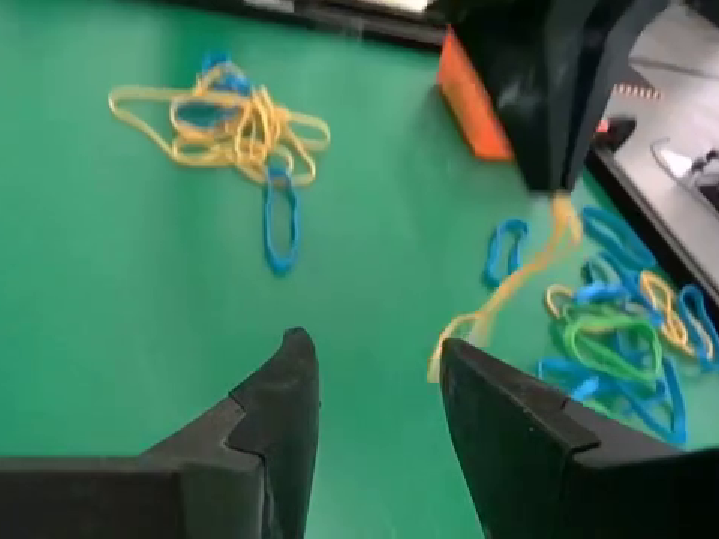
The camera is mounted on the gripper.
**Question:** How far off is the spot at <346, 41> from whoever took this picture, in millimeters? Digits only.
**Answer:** 506

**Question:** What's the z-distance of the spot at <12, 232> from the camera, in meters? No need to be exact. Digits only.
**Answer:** 0.24

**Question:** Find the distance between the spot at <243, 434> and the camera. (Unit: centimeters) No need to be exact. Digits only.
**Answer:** 6

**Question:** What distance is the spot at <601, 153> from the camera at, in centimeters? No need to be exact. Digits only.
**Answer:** 49

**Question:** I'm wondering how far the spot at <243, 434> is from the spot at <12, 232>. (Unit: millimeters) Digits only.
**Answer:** 252

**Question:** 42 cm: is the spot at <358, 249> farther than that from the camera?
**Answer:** Nope.

